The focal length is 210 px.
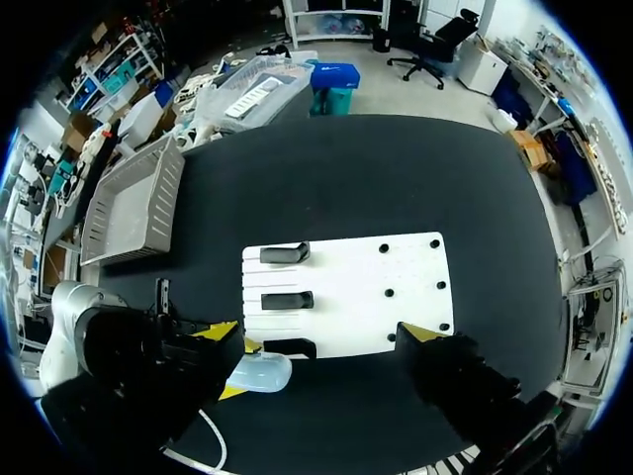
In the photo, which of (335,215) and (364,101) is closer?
(335,215)

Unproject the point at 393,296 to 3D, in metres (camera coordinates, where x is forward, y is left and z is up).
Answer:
(0.263, -0.097, -0.064)

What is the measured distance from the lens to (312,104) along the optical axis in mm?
682

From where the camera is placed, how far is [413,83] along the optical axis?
1445 millimetres

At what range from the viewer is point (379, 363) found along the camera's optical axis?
0.247 meters

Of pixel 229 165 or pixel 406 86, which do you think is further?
pixel 406 86

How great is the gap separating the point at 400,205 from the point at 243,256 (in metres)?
0.249

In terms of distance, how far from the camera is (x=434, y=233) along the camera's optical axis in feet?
0.916

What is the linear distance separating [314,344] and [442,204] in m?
0.290

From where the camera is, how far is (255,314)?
269 millimetres

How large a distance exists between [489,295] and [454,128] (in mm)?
364

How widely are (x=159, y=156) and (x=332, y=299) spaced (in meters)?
0.472

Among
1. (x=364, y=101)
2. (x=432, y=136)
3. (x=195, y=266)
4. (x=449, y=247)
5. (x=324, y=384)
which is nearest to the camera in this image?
(x=324, y=384)

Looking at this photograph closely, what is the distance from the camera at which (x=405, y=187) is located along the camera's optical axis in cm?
31.1

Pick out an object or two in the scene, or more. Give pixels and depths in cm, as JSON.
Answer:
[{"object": "case", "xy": [262, 372], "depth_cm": 12.0}]

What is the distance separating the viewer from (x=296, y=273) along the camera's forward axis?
280 millimetres

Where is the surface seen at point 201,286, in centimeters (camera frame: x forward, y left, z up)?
(29.3, 19.2, -6.1)

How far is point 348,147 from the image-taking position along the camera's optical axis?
33.8 centimetres
